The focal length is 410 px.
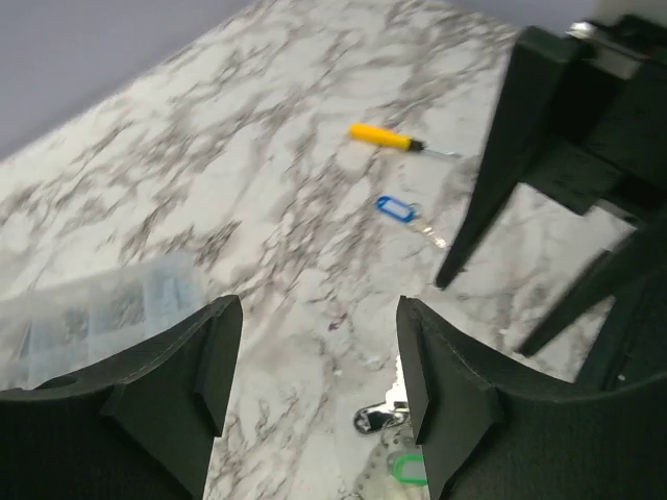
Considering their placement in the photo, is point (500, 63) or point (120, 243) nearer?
point (120, 243)

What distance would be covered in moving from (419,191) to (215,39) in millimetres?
453

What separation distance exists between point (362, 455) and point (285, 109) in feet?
1.479

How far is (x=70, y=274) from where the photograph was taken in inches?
17.71

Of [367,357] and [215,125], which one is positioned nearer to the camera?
[367,357]

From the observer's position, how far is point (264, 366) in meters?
0.390

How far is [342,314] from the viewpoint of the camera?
0.414m

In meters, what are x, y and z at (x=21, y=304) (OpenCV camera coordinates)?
(-0.311, 0.049, 0.398)

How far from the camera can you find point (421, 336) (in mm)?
113

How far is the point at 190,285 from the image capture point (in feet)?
1.312

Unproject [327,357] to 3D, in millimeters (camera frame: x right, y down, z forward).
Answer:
(-9, 99, 392)

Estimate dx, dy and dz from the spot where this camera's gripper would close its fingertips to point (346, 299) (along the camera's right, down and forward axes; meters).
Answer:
(0.017, 0.027, 0.273)

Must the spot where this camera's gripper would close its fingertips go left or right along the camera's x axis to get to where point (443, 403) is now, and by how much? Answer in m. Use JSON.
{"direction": "right", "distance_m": 0.031}

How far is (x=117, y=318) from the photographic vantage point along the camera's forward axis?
37.7 centimetres

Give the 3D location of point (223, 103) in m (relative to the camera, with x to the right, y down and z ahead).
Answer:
(-0.164, -0.219, 0.589)

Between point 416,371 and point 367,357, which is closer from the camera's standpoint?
point 416,371

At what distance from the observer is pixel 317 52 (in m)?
0.644

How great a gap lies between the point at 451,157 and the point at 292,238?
0.751ft

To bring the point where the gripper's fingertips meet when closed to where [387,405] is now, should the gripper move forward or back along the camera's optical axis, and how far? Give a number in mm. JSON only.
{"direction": "forward", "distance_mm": 218}

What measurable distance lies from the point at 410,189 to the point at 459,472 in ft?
1.436

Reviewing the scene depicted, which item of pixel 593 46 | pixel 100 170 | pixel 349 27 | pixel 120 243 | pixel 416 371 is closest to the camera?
pixel 416 371

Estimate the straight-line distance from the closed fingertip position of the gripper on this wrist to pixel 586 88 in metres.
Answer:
0.136

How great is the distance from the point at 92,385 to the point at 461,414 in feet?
0.219

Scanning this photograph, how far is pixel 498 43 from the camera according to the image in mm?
639

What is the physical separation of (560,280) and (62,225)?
571 mm

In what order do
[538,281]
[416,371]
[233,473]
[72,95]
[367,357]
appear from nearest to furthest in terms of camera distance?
[416,371], [233,473], [367,357], [538,281], [72,95]

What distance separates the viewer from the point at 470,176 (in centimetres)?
50.0
